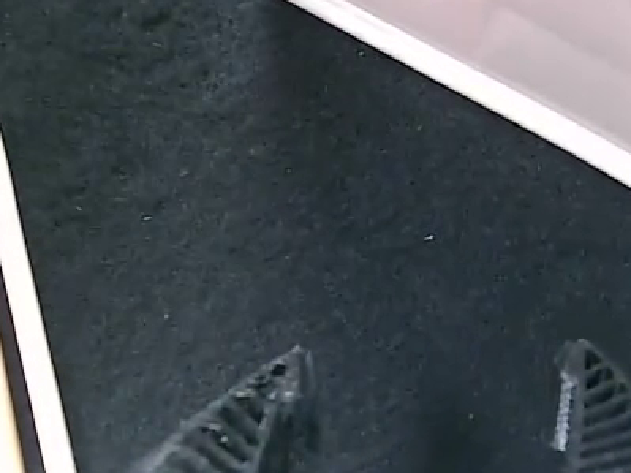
Question: Which is closer: the basket at (585,19), pixel (355,100)?
Answer: basket at (585,19)

Question: From this vantage point, how far off is pixel (609,386), in cm? A rough figure will do. Just the number.
Answer: 11

Question: Pixel (139,412) — depth, in cm? A rough figure will do. Just the number.
Answer: 17

Question: What's the camera's distance to pixel (120,125), in cm? A rough figure will do. Just the number.
Answer: 19

Question: What distance is pixel (445,318) from the camera at, in cm? A rough figure will do. Just the number.
Answer: 17

